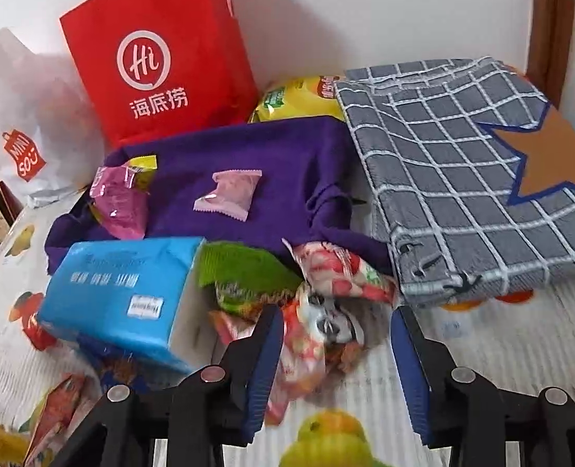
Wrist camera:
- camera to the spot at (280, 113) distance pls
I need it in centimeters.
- 39.1 cm.
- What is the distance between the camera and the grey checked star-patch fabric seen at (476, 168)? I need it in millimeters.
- 263 mm.
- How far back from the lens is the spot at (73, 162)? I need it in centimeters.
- 42.6 cm.
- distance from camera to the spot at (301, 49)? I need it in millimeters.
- 423 mm.
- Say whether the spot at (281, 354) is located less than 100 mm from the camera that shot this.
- No.
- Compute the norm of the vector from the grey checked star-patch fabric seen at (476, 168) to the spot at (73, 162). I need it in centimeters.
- 55.3 cm.
